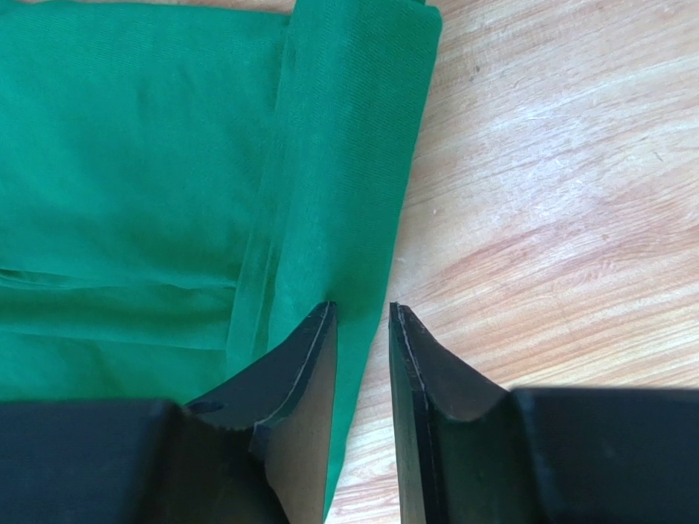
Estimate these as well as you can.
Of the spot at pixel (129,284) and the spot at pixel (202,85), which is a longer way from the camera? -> the spot at pixel (129,284)
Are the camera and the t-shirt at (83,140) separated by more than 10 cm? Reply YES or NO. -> YES
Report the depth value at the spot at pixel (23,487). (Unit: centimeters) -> 3 cm
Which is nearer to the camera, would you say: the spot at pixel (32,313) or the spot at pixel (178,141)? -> the spot at pixel (178,141)
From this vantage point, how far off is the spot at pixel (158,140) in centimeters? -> 19 cm
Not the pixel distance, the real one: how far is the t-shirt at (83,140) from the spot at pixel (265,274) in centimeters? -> 9 cm
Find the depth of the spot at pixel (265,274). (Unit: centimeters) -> 19 cm
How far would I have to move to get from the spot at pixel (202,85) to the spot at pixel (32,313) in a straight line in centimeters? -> 13 cm
